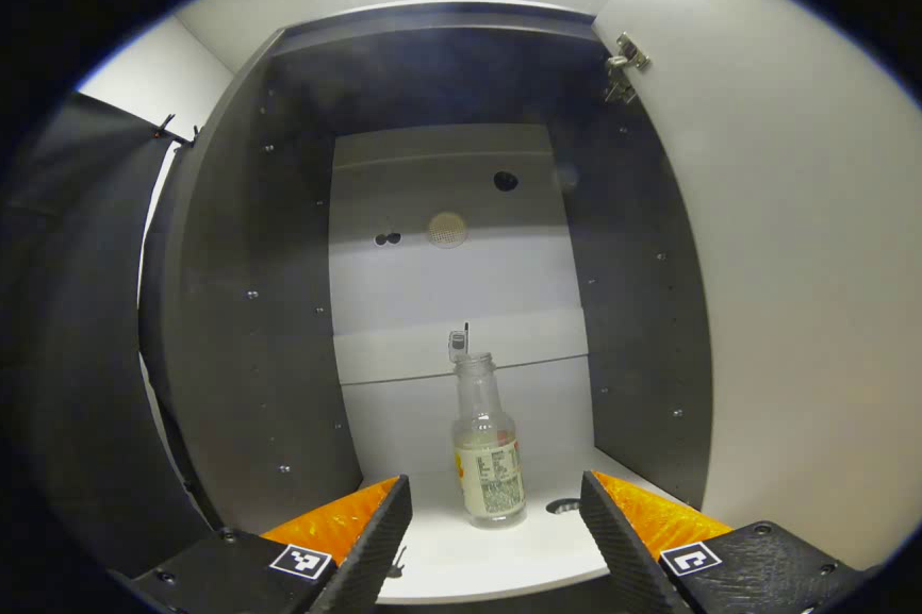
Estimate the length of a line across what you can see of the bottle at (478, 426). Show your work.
Actual span ≈ 5.6 cm
Opposite edges: (451, 431), (513, 421)
Span in pixels = √((513 − 451)² + (431 − 421)²) = 63 px
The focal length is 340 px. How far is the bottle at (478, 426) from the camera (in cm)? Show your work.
Distance = focal length × actual span / span in pixels = 340 × 5.6 / 63 = 30.2 cm
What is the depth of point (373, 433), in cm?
39.7
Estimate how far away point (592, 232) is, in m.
0.388
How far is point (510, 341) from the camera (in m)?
0.431
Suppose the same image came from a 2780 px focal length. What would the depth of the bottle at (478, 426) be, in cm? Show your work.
Distance = focal length × actual span / span in pixels = 2780 × 5.6 / 63 = 247.1 cm
